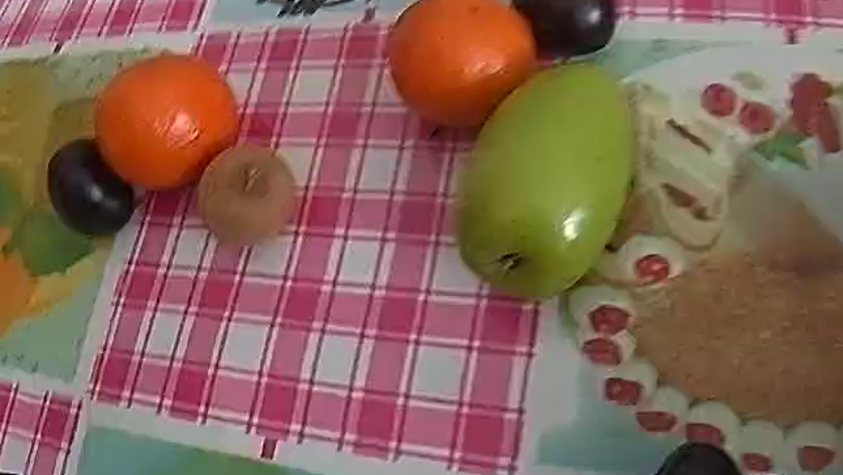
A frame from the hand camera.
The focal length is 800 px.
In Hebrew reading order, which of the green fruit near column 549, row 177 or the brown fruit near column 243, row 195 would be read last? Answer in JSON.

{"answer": "the brown fruit"}

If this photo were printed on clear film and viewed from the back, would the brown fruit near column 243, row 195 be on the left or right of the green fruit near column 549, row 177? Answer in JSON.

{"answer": "right"}

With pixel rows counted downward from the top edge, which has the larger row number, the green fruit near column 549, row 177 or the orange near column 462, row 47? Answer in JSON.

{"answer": "the green fruit"}

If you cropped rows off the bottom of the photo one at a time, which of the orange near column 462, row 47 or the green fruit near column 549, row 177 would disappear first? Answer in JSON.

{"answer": "the green fruit"}

